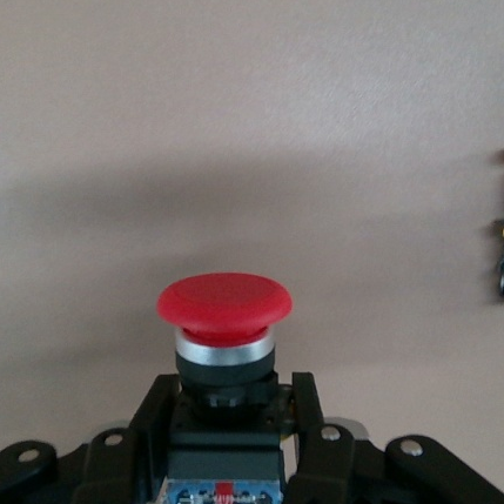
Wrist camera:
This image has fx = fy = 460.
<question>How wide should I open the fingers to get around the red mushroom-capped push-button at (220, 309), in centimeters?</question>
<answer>3.7 cm</answer>
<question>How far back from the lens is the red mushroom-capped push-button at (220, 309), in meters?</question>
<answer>0.123 m</answer>
